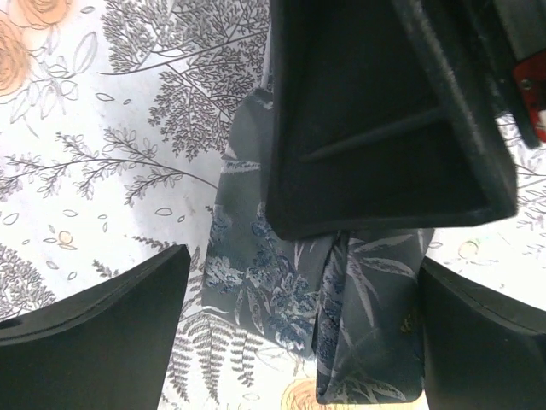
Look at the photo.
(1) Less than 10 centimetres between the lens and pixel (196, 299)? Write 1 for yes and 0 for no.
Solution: 0
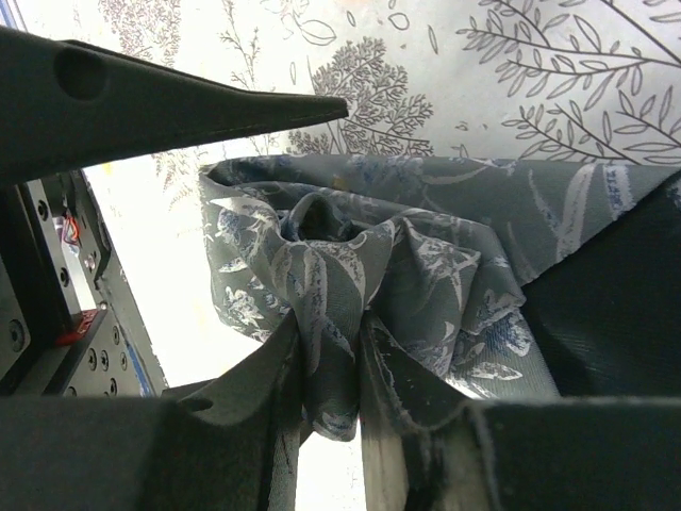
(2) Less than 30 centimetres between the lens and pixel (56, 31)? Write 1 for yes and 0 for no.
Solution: 0
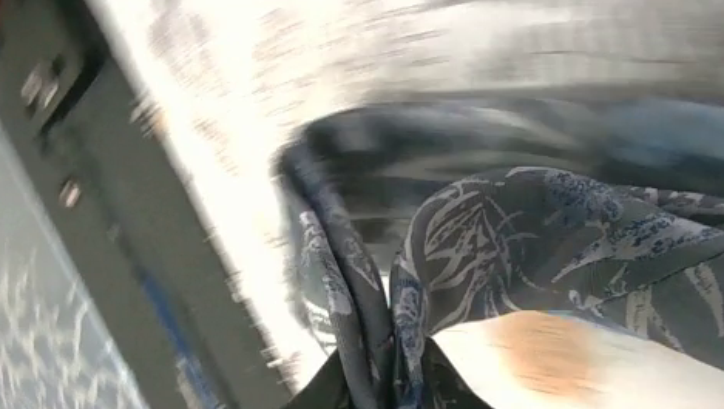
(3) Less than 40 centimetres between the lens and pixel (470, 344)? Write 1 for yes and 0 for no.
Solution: 1
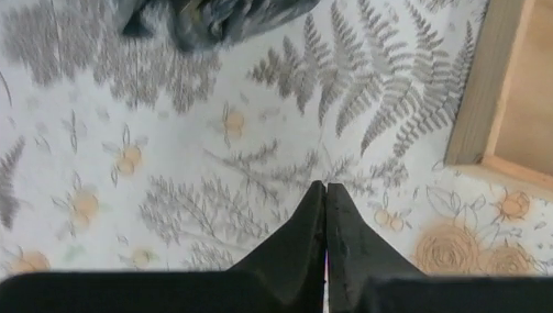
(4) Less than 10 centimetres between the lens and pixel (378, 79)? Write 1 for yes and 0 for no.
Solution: 0
